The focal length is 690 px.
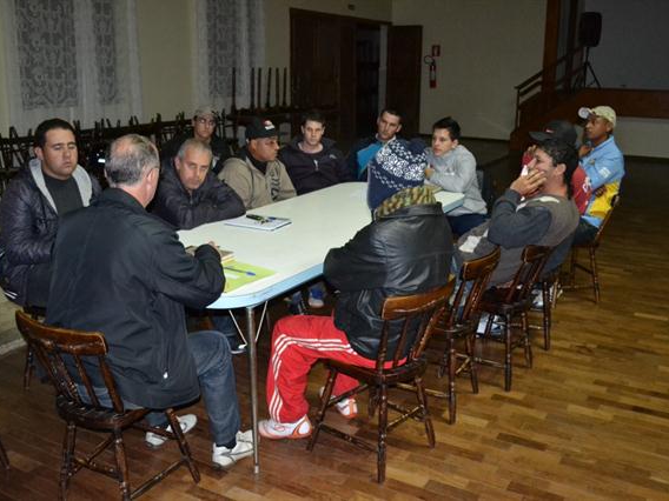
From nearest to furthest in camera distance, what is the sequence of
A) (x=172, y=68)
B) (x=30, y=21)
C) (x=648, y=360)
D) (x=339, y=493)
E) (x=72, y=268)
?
(x=72, y=268) < (x=339, y=493) < (x=648, y=360) < (x=30, y=21) < (x=172, y=68)

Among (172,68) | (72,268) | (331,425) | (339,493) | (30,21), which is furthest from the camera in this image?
(172,68)

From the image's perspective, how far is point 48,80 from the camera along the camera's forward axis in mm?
7106

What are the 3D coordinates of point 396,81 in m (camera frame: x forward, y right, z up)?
(14.14, 1.27, 3.48)

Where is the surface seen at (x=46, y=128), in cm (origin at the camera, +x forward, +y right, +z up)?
(318, -134, 57)

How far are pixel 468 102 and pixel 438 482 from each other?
1197cm

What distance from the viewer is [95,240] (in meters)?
2.12

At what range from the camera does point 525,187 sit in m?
3.42

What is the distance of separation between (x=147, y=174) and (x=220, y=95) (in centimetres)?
737

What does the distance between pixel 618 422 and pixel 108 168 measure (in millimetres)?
2411

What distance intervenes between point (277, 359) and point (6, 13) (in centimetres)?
552

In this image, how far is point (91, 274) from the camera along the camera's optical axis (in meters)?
2.12

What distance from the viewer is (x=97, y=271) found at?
83.4 inches

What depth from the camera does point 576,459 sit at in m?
2.78

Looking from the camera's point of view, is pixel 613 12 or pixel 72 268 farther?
pixel 613 12

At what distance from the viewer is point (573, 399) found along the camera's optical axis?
3.29 metres

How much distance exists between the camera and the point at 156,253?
2124mm

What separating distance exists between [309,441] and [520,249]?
4.67 ft

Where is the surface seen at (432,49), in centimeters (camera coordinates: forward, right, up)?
(1379, 197, 403)

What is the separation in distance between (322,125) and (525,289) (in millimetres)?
2045

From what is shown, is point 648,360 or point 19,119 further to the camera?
point 19,119

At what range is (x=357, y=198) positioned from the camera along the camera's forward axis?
13.6ft

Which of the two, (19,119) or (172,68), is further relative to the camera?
(172,68)
